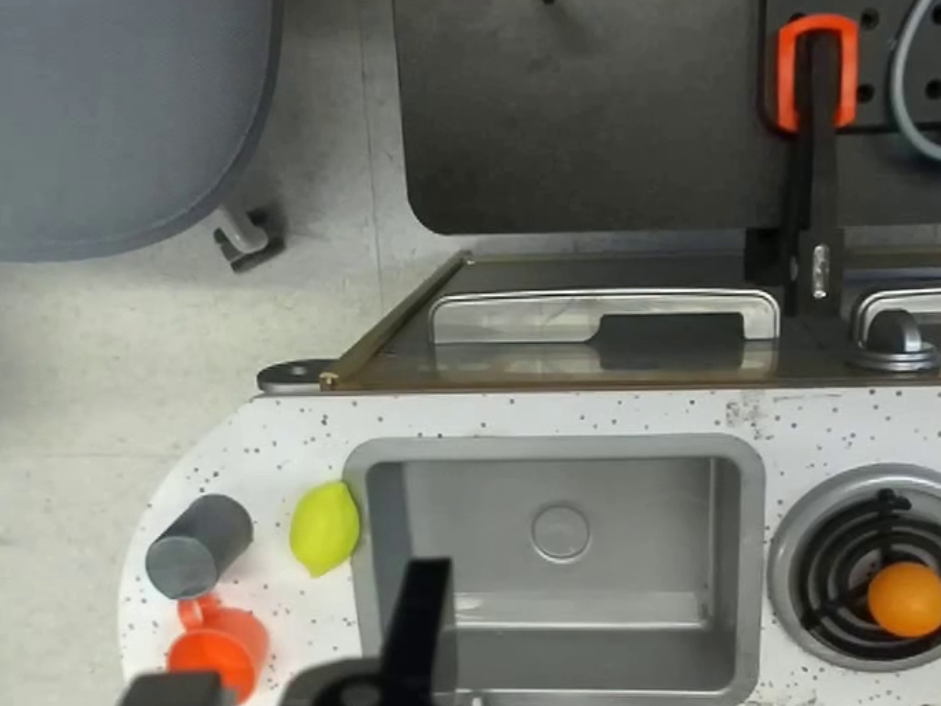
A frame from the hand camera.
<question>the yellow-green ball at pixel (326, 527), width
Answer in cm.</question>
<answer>Looks like 4.3 cm.</answer>
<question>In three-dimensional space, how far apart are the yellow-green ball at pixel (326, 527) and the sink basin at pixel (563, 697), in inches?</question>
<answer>roughly 7.5 in</answer>
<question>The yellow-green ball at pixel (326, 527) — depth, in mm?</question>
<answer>The depth is 580 mm.</answer>
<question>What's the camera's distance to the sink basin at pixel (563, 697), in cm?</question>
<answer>About 65.0 cm from the camera.</answer>
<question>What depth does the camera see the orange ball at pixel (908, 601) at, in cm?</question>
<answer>58.5 cm or so.</answer>
